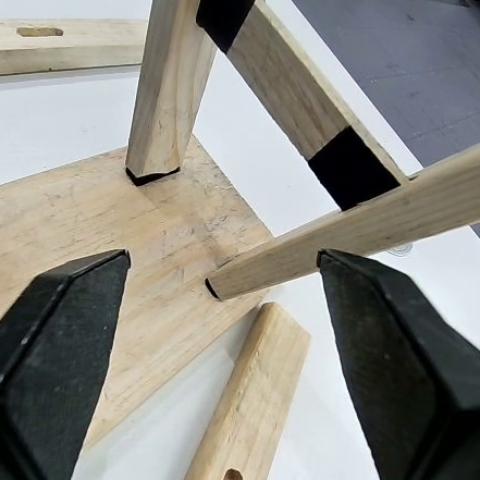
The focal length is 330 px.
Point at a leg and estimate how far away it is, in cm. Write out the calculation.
Location: (179, 50)
Edges: (141, 65), (207, 76)
Size in pixels = √((207 - 141)² + (76 - 65)²) = 67 px
Actual size ≈ 3.3 cm
Depth = focal length × actual size / size in pixels = 330 × 3.3 / 67 = 16.3 cm
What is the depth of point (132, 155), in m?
0.197
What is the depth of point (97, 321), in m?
0.081
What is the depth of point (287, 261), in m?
0.151
